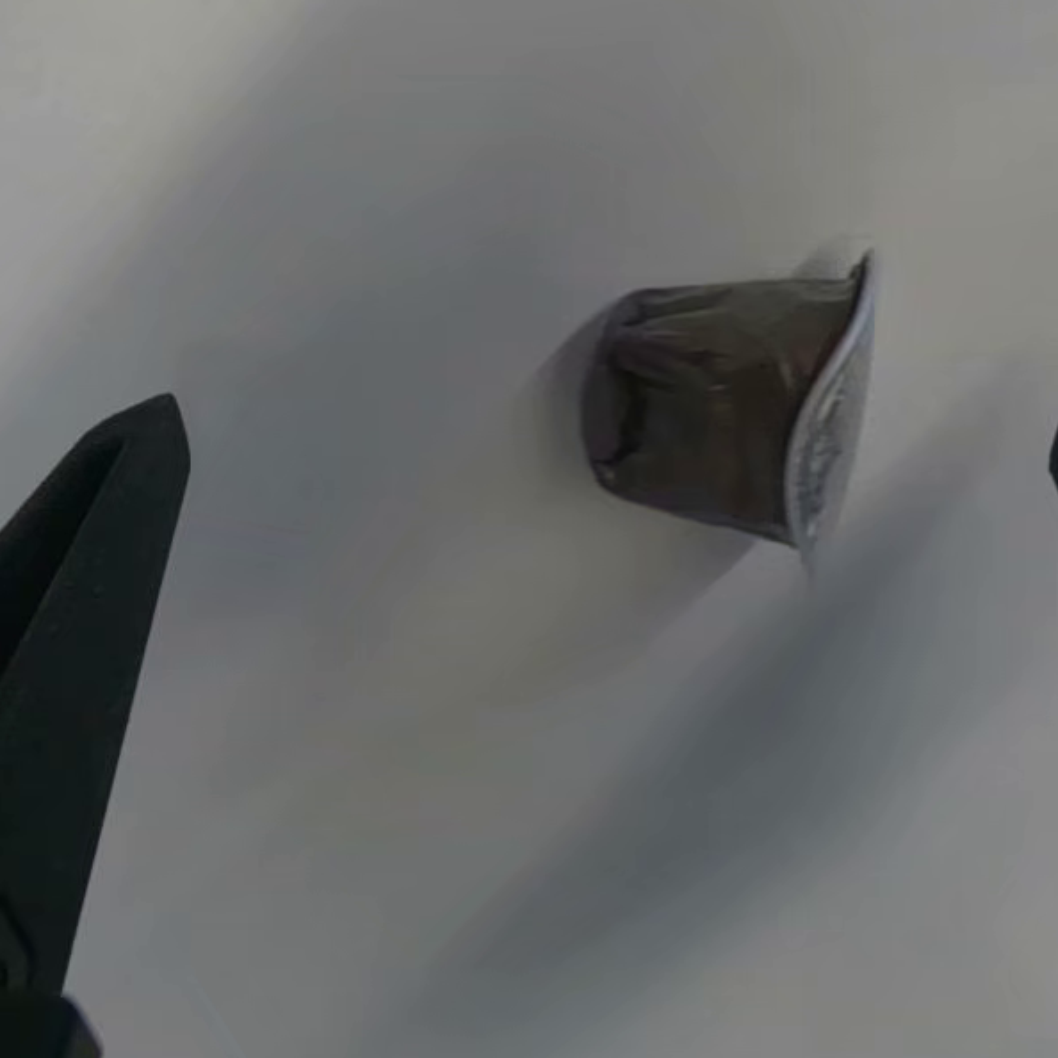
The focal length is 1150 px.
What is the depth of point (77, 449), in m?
0.106
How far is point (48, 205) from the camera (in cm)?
12.7
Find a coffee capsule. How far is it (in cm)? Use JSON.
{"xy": [720, 399], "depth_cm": 11.3}
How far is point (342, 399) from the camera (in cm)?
13.8
